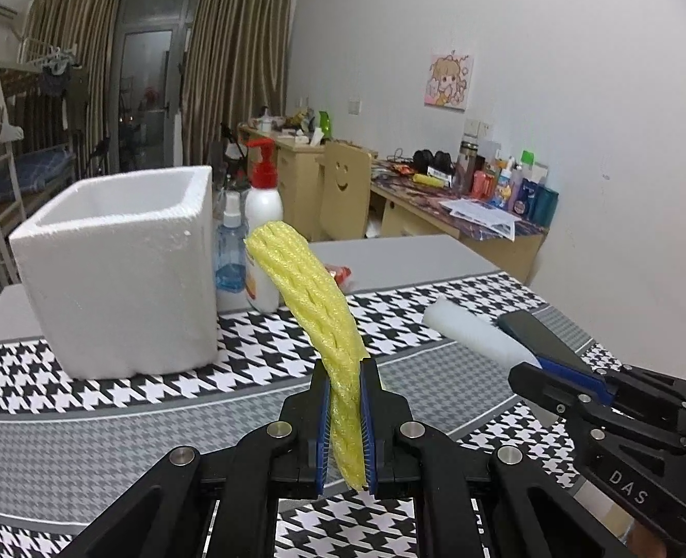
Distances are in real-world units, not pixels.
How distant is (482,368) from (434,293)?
0.511ft

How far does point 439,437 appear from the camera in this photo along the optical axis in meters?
0.070

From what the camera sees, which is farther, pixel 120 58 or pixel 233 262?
pixel 120 58

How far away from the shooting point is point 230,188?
234.1 cm

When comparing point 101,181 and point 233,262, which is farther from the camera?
point 233,262

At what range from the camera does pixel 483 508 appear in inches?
2.23

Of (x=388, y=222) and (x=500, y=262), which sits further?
(x=388, y=222)

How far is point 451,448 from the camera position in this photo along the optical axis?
0.216 ft

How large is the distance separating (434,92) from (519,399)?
1.592 metres

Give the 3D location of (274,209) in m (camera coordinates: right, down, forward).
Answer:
(-0.070, -0.070, 0.312)

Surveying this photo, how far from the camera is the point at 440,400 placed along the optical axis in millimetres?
287

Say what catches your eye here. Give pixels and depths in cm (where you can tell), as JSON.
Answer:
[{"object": "white foam box", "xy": [125, 277], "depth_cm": 19.6}, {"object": "small blue bottle", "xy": [231, 257], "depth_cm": 38.4}, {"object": "white sheet", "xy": [476, 334], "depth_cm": 16.2}, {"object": "yellow foam net sleeve", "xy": [311, 298]}]

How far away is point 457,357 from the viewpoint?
0.345 m

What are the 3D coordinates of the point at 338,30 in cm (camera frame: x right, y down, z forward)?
(-4.2, -208.2, 205.9)

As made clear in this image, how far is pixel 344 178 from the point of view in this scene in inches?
46.46

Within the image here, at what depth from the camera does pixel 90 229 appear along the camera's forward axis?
0.168 meters

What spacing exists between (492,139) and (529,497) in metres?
1.446

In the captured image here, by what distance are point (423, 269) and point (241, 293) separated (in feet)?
0.981
